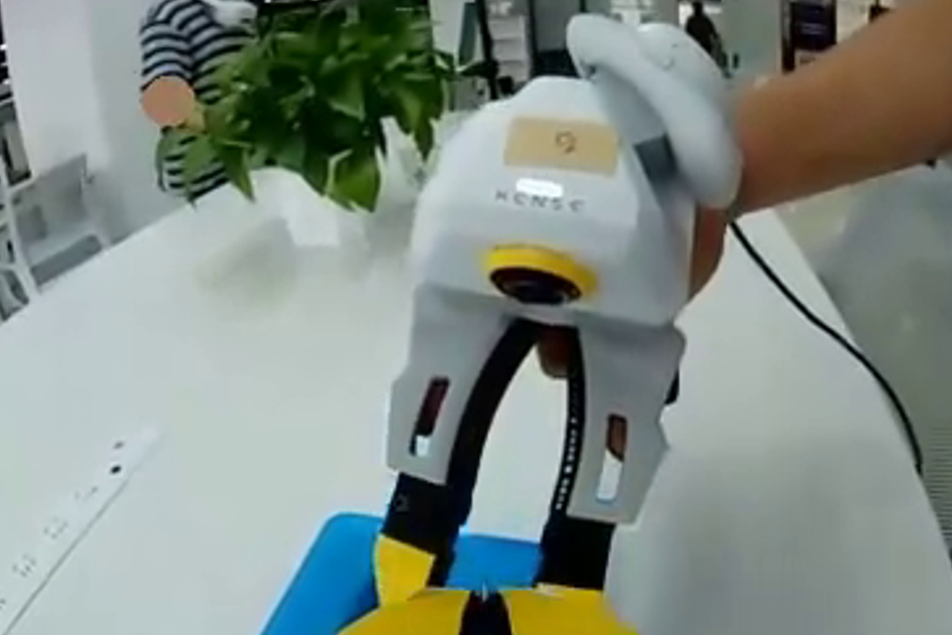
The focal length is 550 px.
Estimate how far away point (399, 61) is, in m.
0.622
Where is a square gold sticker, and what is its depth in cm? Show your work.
Position in the image: (536, 143)
Endpoints: (508, 139), (618, 149)
Size in pixels = √((618 − 508)² + (149 − 139)²) = 110 px
Real size ≈ 2.5 cm
Depth = focal length × real size / size in pixels = 550 × 2.5 / 110 = 12.5 cm
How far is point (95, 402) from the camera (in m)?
0.455
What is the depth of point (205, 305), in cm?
62.2
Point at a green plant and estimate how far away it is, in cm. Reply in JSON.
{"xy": [350, 64], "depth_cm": 56.8}
